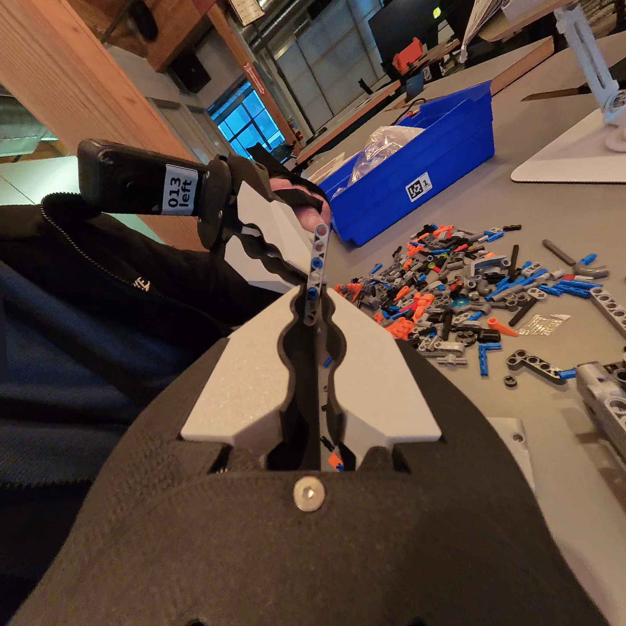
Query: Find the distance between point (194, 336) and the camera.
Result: 34.2 centimetres.
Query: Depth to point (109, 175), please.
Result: 17.2 centimetres.
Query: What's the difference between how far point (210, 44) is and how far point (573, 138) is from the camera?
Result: 441.4 centimetres.
